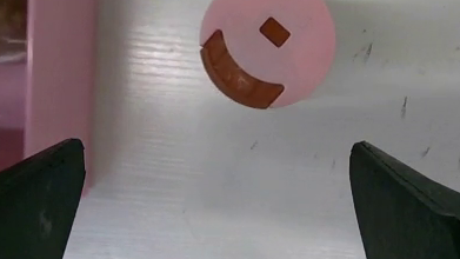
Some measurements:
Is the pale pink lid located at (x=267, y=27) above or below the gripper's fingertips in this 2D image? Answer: above
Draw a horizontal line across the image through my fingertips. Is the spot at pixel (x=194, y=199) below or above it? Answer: below
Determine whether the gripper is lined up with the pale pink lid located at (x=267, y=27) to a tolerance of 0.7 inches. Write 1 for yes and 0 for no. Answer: 0
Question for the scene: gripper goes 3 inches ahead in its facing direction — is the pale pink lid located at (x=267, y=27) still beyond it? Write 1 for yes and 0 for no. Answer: 0
